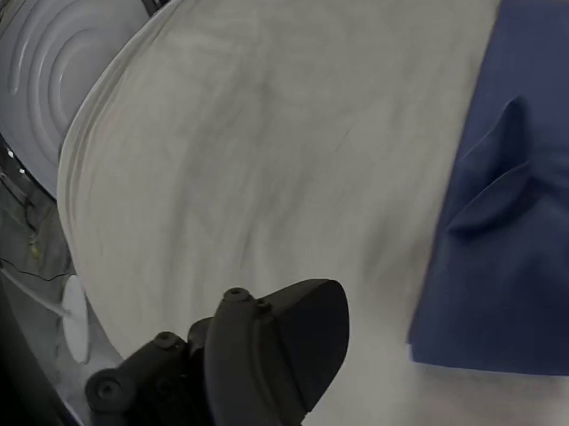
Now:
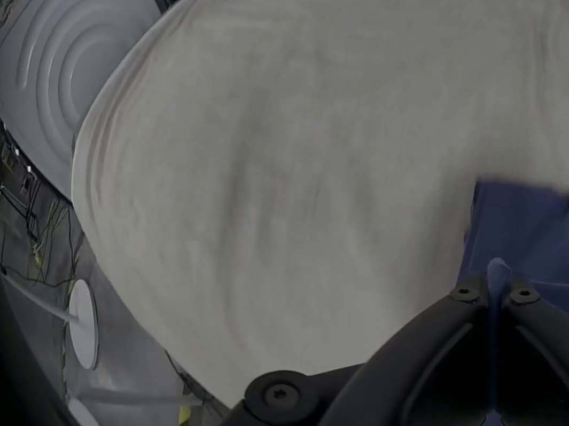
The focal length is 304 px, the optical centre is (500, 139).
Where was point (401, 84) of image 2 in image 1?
[341, 131]
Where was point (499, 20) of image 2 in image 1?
[470, 46]
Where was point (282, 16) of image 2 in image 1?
[242, 36]
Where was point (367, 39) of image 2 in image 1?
[317, 68]
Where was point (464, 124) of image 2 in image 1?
[403, 189]
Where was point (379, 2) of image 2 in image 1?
[340, 21]
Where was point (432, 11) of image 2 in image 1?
[394, 34]
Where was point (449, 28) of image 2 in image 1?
[409, 56]
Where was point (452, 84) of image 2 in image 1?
[398, 133]
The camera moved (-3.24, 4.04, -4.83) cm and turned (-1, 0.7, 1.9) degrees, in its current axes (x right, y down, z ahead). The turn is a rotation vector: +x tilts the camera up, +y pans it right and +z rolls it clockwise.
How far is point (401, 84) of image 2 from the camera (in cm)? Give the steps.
Same point in image 1: (341, 131)
Lens distortion: too large to triangulate
Depth ≈ 24.5 cm
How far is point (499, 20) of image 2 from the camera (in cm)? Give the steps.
Same point in image 1: (470, 46)
Lens distortion: too large to triangulate
Depth ≈ 31.2 cm
